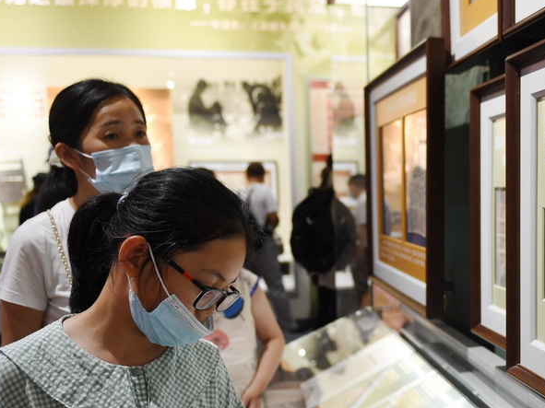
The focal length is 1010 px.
Checking: how far is the blue surgical mask @ (x=166, y=318) from my camera right now? I need it in metres.
Answer: 1.53 meters.
Say the depth of the eyeglasses @ (x=208, y=293). I need it in metres.
Answer: 1.55 meters.
